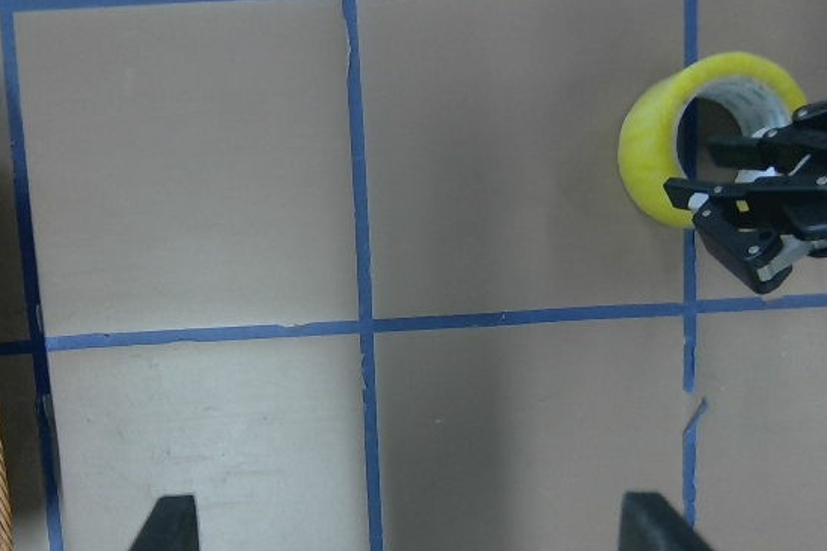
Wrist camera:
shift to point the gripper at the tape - 242 millimeters right, 139 millimeters up
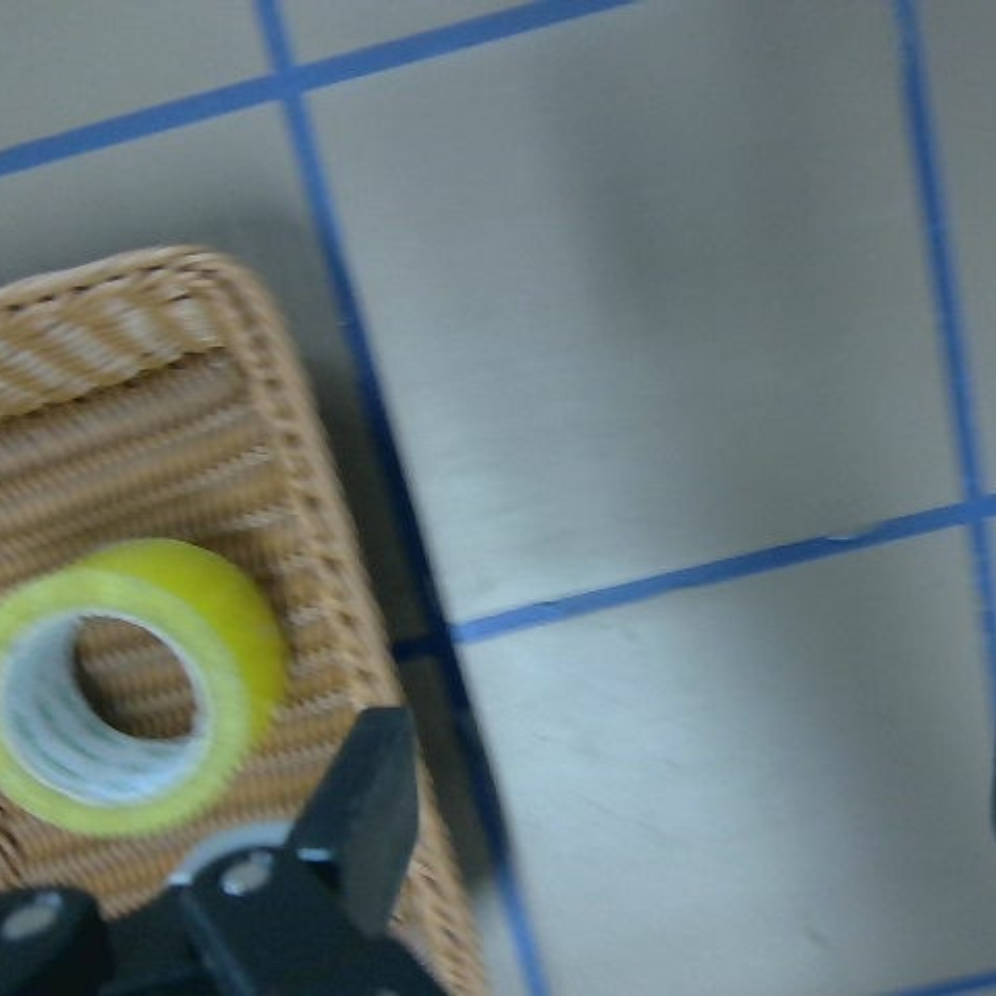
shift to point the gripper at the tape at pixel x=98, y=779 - 232 millimeters left, 122 millimeters down
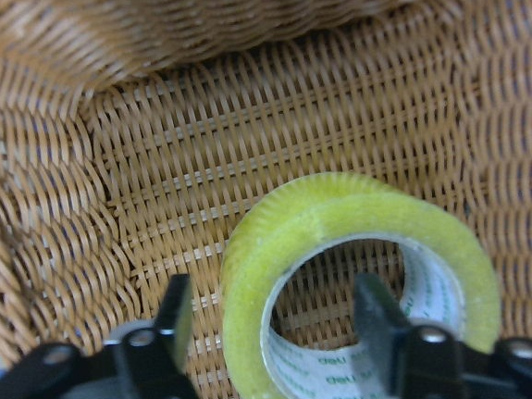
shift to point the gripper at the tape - 17 millimeters right, 29 millimeters up
